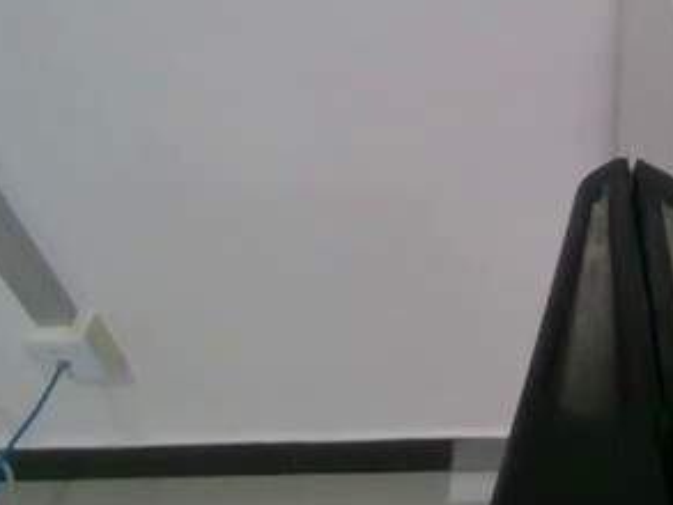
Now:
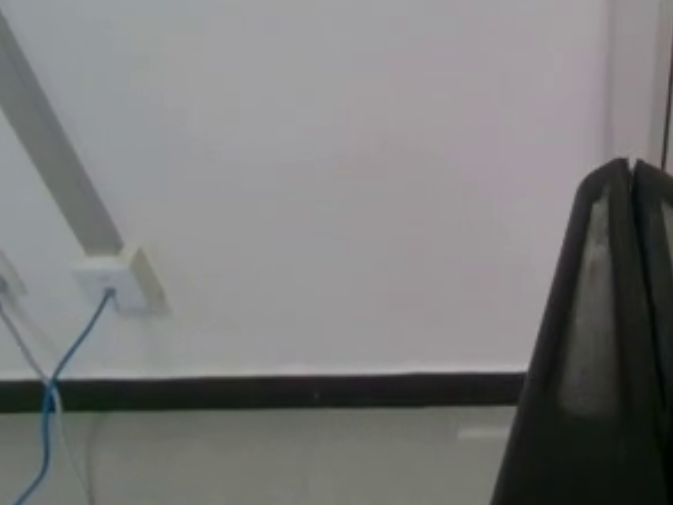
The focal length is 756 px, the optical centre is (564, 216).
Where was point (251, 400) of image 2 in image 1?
[224, 469]
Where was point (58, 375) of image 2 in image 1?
[13, 445]
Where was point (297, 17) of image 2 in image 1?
[258, 72]
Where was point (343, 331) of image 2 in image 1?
[322, 399]
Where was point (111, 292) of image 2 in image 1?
[65, 364]
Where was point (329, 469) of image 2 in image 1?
out of view
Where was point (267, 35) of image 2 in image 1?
[225, 92]
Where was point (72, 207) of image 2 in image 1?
[14, 276]
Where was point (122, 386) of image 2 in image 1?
[83, 456]
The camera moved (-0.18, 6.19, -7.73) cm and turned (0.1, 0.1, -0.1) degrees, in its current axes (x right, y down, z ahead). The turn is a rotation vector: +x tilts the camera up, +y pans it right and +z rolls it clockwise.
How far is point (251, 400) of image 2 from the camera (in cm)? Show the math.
Same point in image 1: (224, 469)
Lens distortion: small
Corrected for the turn = (224, 469) rotated by (-0.1, -0.1, 0.1) degrees = (222, 470)
Shift in y = 470 - 400 = 70 px
Pixels from centre = 470 - 216 = 254 px
Depth = (focal length * move down - pixels from centre * move ahead) / shift = (756 * 6.19 - 254 * (-7.73)) / 70 = (4679.64 - (-1963.42)) / 70 = 6643.06 / 70 = 94.9 cm
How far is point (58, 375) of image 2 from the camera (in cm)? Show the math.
Same point in image 1: (13, 445)
Lens distortion: small
Corrected for the turn = (13, 445) rotated by (-0.1, -0.1, 0.1) degrees = (10, 446)
Shift in y = 446 - 375 = 71 px
Pixels from centre = 446 - 216 = 230 px
Depth = (focal length * move down - pixels from centre * move ahead) / shift = (756 * 6.19 - 230 * (-7.73)) / 71 = (4679.64 - (-1777.9)) / 71 = 6457.54 / 71 = 91.0 cm
